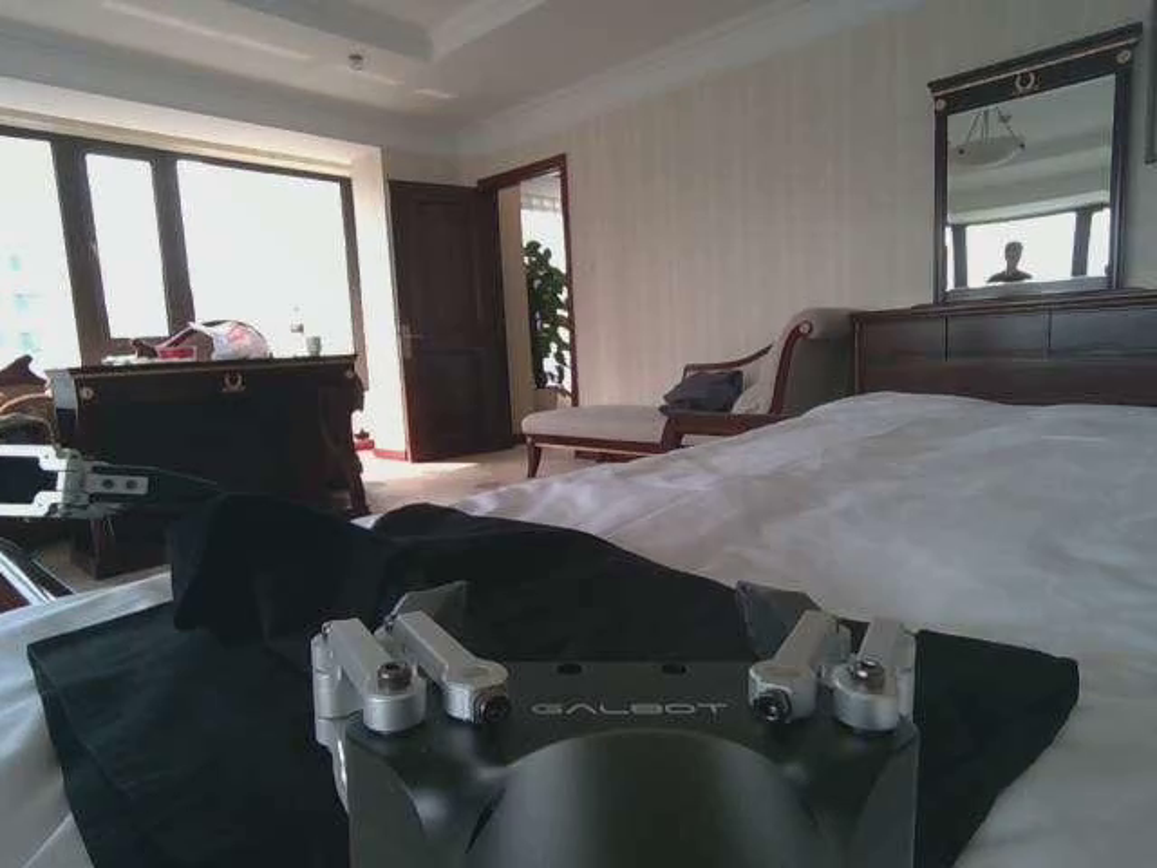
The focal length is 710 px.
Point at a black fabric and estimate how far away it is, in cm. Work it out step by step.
Location: (705, 393)
Opposite edges: (669, 391), (742, 391)
Size in the image = 742 − 669 = 73 px
Real size ≈ 38.4 cm
Distance = focal length × real size ÷ size in the image = 710 × 38.4 ÷ 73 = 373.5 cm
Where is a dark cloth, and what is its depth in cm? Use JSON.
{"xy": [194, 764], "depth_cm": 31.8}
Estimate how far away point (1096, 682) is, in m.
0.370
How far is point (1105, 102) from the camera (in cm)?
279.4
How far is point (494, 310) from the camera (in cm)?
554.6
